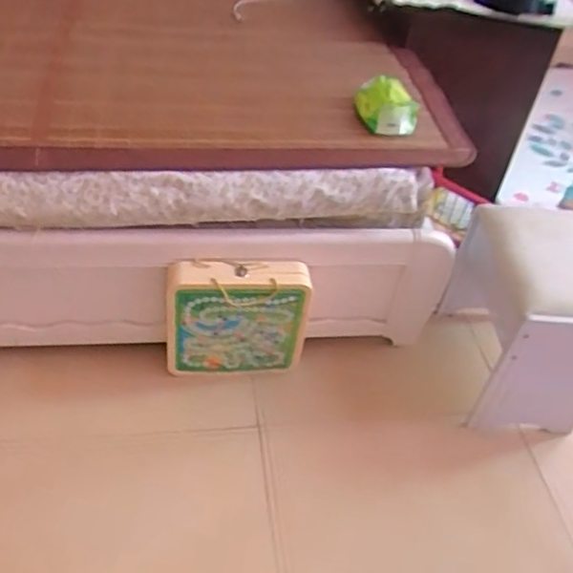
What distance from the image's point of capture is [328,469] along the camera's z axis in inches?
52.86

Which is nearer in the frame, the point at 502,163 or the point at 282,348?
the point at 282,348

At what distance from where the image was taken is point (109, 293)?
1360 mm

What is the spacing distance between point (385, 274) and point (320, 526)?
1.891 ft

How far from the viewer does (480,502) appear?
1.275 metres

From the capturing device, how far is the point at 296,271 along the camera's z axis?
1.350 meters

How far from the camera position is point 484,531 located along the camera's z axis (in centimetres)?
122.5

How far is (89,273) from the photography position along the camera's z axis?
1.311 meters

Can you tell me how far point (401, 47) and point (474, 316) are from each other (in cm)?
96.0

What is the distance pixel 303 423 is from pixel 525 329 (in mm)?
537

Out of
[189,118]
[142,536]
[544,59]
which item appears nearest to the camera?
[142,536]

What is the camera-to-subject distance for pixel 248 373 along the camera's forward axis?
4.791 feet

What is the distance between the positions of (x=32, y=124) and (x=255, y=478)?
0.860 meters

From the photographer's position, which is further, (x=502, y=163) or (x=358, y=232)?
(x=502, y=163)

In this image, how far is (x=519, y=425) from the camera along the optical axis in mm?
1432

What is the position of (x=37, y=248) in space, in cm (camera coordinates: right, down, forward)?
(-51.0, -7.7, 124.2)

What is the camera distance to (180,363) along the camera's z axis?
1423 mm

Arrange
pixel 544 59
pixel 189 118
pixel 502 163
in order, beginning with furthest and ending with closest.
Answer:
1. pixel 502 163
2. pixel 544 59
3. pixel 189 118

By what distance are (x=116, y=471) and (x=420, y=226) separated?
0.870 meters

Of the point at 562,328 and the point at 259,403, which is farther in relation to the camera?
the point at 259,403

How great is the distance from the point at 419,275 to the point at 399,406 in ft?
1.053

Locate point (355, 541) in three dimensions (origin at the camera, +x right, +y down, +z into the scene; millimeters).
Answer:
(139, 511, 1216)

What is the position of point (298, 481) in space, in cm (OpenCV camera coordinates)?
(2.6, 42.1, 130.6)
